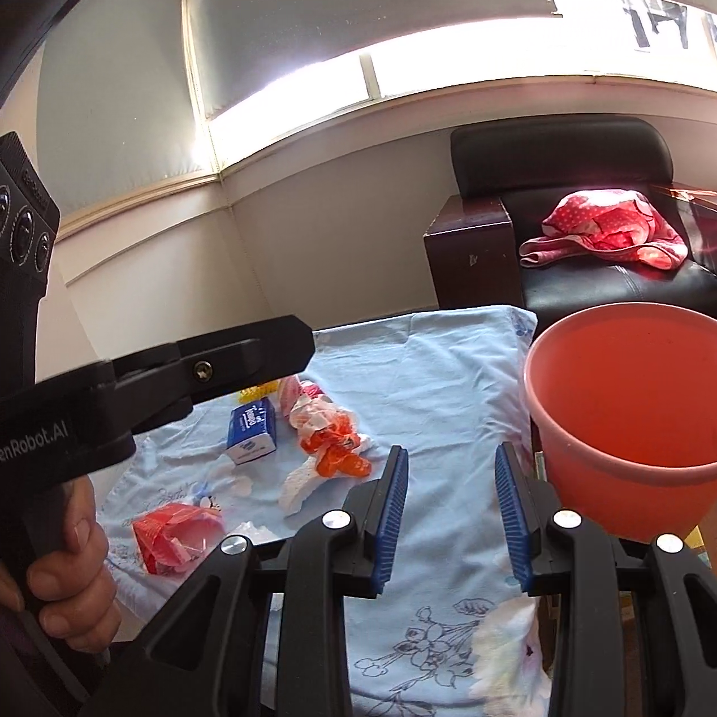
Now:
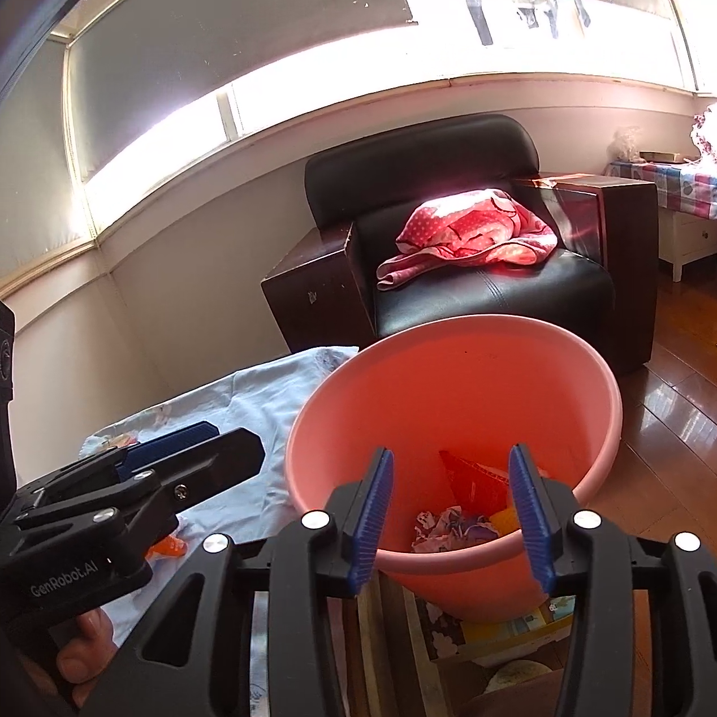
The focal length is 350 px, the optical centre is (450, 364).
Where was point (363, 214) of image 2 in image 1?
[507, 191]
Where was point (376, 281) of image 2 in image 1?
[519, 257]
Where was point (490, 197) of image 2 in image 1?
[633, 198]
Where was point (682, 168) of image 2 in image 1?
out of view
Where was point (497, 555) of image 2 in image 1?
[716, 473]
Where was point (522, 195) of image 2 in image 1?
[658, 202]
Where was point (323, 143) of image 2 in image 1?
[470, 117]
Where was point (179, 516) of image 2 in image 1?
[361, 437]
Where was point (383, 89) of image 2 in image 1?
[530, 75]
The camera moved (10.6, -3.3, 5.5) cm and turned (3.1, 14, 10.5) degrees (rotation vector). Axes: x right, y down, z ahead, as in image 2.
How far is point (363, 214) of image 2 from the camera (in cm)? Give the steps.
Match in image 1: (507, 191)
Lens distortion: too large to triangulate
Depth: about 102.4 cm
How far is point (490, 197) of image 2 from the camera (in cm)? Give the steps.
Match in image 1: (633, 198)
Lens distortion: too large to triangulate
Depth: about 87.2 cm
